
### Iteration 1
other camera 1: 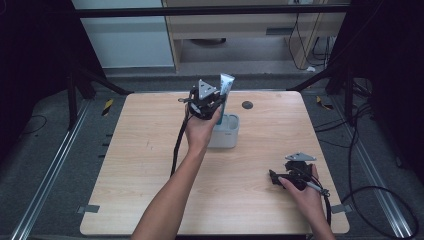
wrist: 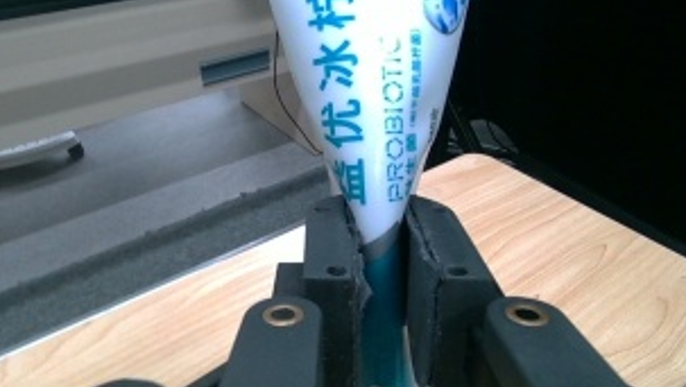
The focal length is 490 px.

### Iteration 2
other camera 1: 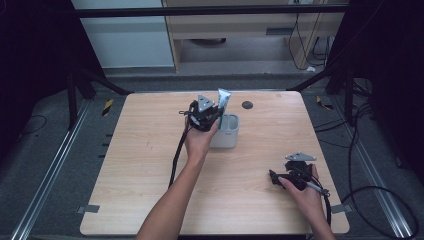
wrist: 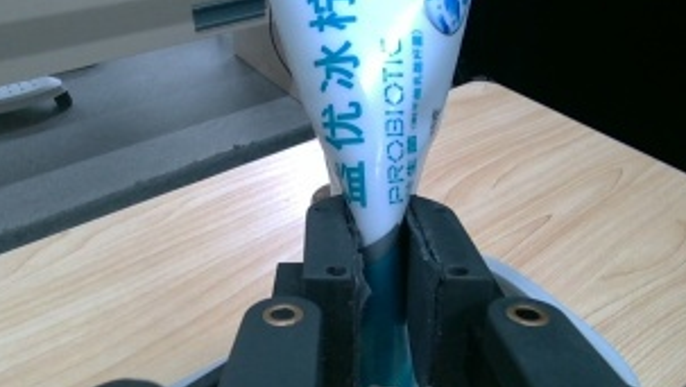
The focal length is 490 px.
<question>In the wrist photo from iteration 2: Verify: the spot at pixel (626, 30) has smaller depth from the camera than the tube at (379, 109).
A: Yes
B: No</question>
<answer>B</answer>
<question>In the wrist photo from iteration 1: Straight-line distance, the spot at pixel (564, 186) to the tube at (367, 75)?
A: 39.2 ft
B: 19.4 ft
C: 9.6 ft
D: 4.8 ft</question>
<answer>D</answer>
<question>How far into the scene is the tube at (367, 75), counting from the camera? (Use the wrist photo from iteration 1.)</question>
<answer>0.3 ft</answer>
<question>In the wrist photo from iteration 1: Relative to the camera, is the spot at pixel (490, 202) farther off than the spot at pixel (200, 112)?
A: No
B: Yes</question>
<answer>A</answer>
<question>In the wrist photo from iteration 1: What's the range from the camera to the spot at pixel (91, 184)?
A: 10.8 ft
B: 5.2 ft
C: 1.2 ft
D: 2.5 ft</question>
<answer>B</answer>
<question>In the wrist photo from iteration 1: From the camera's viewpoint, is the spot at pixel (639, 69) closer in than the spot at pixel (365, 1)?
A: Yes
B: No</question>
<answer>B</answer>
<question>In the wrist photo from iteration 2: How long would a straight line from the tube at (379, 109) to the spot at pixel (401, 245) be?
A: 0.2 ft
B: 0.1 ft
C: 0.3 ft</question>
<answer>B</answer>
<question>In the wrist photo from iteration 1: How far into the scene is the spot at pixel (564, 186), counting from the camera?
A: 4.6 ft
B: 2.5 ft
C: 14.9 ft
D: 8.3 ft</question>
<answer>A</answer>
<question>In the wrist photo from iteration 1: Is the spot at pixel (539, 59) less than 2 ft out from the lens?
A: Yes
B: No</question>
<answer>B</answer>
